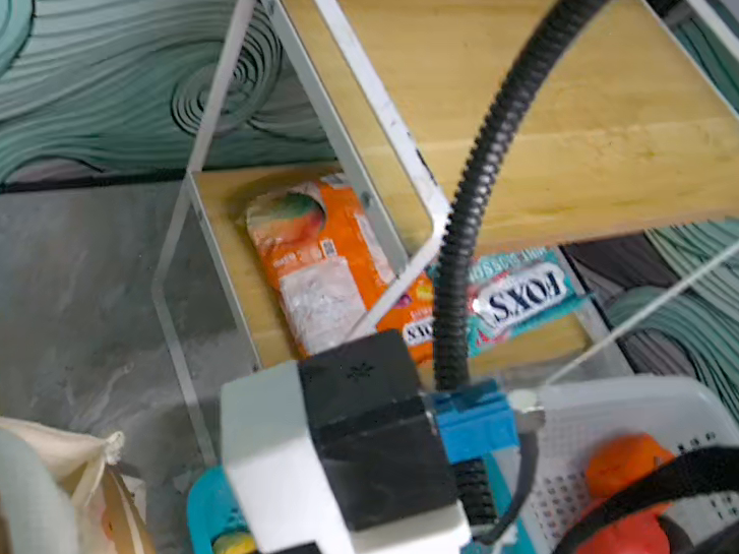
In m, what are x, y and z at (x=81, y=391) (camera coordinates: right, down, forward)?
(-0.252, 0.095, 0.557)

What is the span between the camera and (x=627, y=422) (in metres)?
0.746

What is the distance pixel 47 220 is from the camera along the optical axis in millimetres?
633

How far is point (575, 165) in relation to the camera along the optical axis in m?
0.425

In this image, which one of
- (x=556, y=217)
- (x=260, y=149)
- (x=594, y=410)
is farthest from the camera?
(x=260, y=149)

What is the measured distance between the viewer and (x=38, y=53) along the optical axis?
57.2 cm

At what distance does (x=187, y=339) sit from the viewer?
0.637m

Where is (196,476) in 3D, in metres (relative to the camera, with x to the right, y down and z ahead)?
(-0.150, 0.162, 0.568)

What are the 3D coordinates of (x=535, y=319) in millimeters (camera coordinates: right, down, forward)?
(118, 34, 587)

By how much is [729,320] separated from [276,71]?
0.564m

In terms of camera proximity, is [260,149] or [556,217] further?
[260,149]

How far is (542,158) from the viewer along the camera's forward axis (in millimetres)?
415

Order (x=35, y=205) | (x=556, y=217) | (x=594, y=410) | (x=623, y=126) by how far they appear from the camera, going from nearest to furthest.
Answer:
1. (x=556, y=217)
2. (x=623, y=126)
3. (x=35, y=205)
4. (x=594, y=410)

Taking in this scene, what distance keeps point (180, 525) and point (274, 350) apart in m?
0.180

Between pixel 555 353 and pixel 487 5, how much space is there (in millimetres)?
260

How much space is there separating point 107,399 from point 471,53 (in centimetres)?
37.9

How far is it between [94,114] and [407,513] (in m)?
0.609

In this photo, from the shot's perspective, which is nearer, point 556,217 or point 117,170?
point 556,217

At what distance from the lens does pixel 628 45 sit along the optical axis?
0.523 metres

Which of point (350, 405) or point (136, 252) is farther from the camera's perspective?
point (136, 252)

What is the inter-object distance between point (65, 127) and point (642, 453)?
630 millimetres

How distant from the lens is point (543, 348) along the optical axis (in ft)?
1.966

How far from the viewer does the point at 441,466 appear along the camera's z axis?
0.150 m
